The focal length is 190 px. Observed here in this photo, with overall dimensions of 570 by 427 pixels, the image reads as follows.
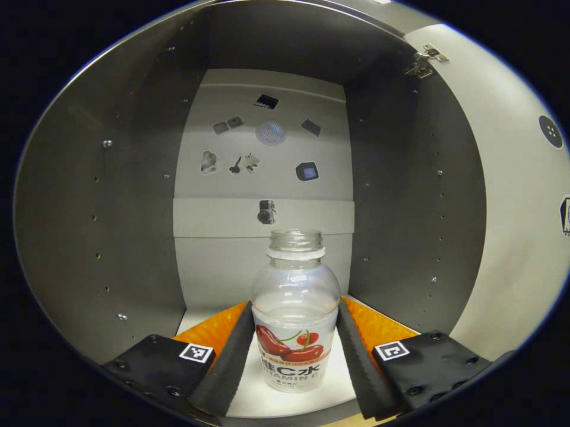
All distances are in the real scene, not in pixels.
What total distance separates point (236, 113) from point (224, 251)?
1.078 ft

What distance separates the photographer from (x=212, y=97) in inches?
13.38

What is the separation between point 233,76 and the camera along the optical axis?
1.160 ft

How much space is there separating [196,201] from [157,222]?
97mm

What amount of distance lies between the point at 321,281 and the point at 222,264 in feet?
0.84

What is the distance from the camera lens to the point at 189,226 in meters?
0.31

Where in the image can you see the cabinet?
(92, 225)

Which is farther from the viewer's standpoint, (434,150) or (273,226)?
(273,226)

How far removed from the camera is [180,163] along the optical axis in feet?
1.03

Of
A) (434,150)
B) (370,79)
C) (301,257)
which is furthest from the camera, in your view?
(370,79)

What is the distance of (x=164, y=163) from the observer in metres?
0.25

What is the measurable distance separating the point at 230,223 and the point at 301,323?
26.1 centimetres

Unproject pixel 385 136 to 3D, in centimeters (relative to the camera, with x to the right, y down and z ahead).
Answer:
(18.6, -16.6, 29.2)

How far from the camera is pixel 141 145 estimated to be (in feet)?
0.54

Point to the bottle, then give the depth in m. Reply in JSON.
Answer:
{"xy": [295, 311], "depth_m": 0.103}

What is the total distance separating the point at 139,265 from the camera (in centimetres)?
16.7

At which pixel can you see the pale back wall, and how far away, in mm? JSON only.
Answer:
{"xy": [265, 178], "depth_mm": 358}

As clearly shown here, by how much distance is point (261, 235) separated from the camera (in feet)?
1.13

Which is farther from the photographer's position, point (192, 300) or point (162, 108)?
point (192, 300)

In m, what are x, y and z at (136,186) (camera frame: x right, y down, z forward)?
(-0.175, -0.036, 0.170)
